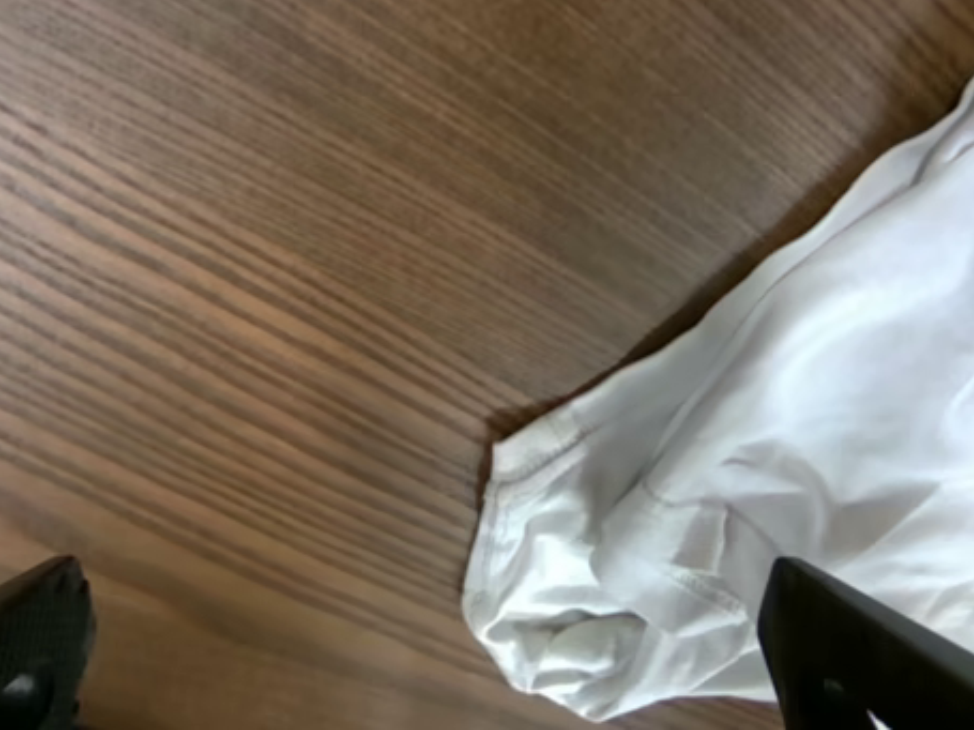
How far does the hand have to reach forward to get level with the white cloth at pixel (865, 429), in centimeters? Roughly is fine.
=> 11
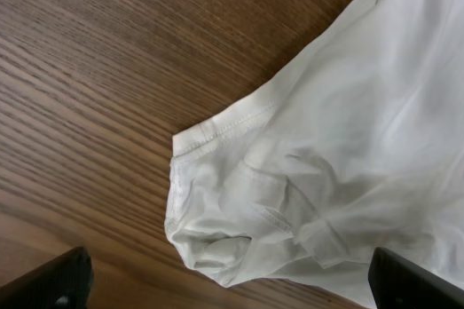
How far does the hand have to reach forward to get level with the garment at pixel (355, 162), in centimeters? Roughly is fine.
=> 11
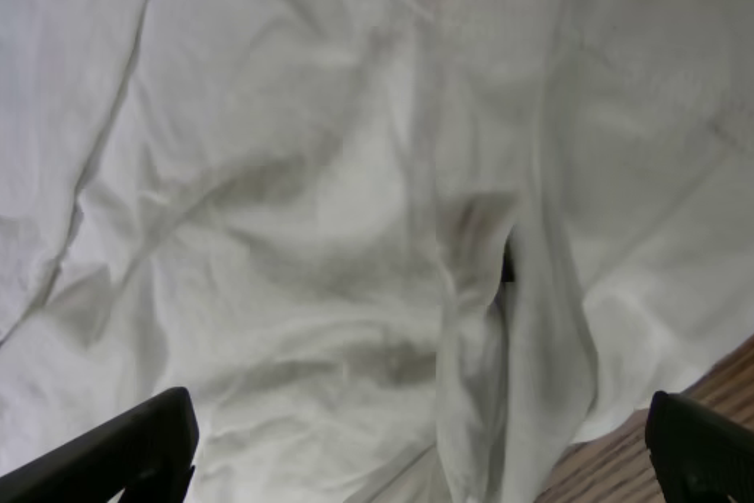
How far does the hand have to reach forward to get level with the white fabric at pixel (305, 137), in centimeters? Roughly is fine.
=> 7
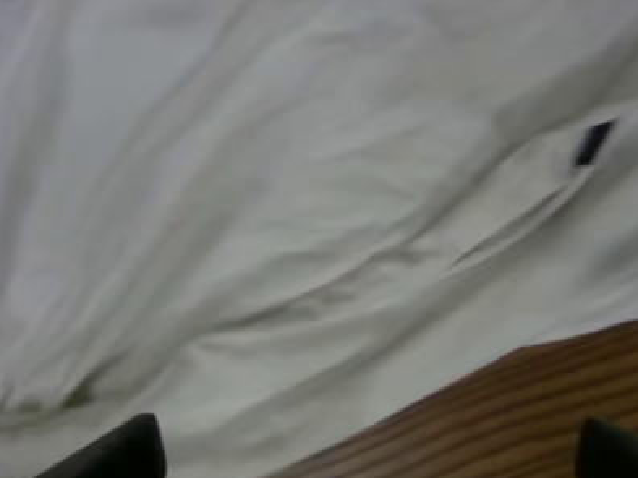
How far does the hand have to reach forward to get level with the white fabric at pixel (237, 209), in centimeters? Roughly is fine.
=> 13
